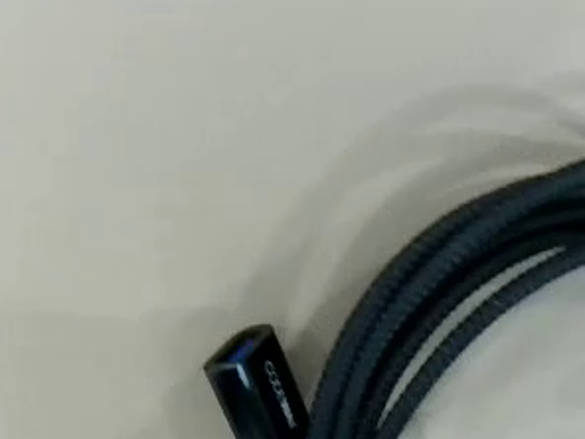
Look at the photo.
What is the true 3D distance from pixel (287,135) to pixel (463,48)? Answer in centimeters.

About 4.0 cm.

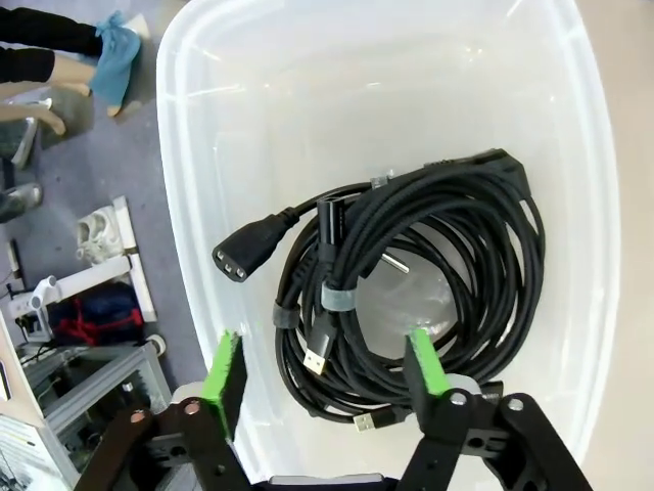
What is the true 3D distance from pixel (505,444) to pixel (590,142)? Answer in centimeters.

About 13.9 cm.

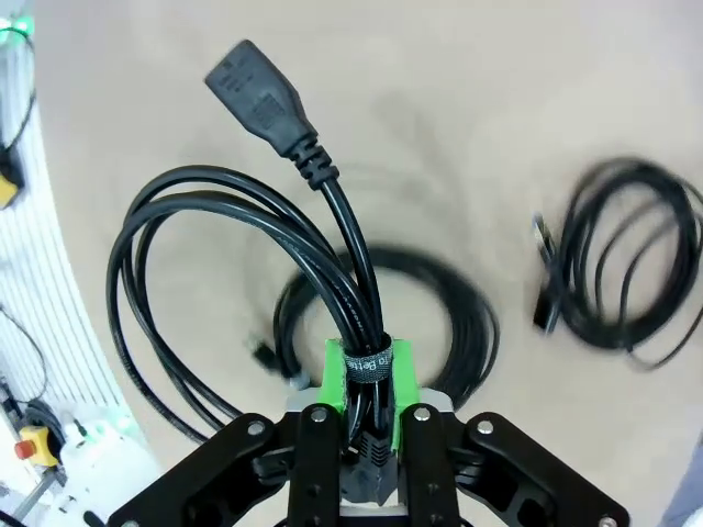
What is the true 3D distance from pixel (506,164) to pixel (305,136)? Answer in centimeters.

About 15.5 cm.

